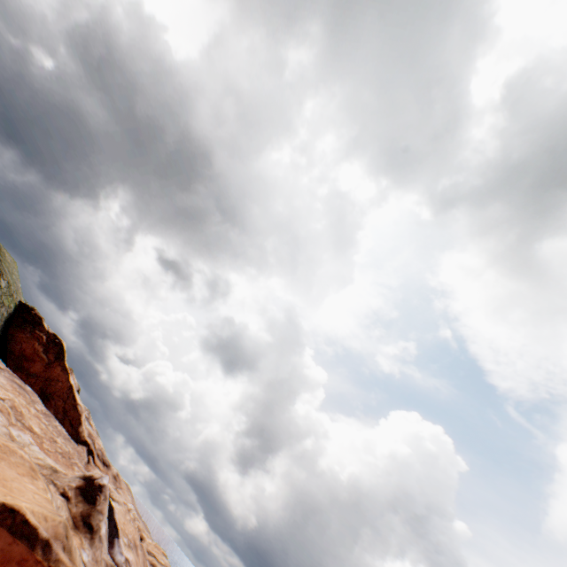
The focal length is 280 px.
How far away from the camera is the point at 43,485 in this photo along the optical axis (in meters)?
12.2

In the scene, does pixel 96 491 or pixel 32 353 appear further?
pixel 32 353

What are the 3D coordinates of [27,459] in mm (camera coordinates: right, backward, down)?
(-11347, -12586, 7807)

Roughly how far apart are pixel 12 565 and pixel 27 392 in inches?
1249

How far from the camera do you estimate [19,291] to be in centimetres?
4903

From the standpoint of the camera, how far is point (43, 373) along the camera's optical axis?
4362 centimetres

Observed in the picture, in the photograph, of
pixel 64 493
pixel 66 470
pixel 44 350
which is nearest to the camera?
pixel 64 493

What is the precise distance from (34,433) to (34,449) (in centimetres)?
361

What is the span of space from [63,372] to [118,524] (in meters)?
27.6

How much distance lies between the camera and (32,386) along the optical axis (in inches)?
1635

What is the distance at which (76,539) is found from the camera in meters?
18.7

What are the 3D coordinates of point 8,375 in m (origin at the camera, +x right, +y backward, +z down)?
(-30.17, -31.09, 10.06)

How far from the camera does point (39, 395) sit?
41.8 m

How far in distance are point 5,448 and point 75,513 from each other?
13.3 m

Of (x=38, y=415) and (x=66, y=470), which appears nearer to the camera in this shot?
(x=66, y=470)

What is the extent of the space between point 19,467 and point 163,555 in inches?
1621

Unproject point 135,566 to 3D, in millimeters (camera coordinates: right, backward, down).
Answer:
(-14390, -27656, 27613)

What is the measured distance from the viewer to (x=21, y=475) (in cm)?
1126

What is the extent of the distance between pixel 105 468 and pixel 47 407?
16.2 metres

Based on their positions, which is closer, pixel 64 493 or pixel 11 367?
pixel 64 493

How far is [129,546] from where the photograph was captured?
2792cm

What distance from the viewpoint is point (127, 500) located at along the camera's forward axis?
2014 inches

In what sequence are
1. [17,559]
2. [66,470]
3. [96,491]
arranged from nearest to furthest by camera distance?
[17,559] → [96,491] → [66,470]
